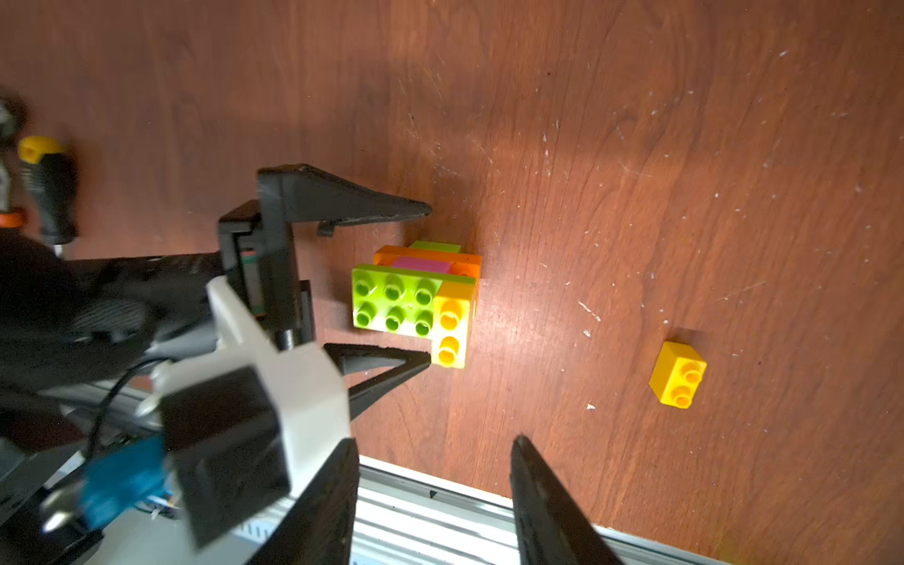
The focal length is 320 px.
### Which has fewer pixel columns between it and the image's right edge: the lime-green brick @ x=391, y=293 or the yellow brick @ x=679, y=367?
the yellow brick

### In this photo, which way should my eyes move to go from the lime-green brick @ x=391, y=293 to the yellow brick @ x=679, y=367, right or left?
right

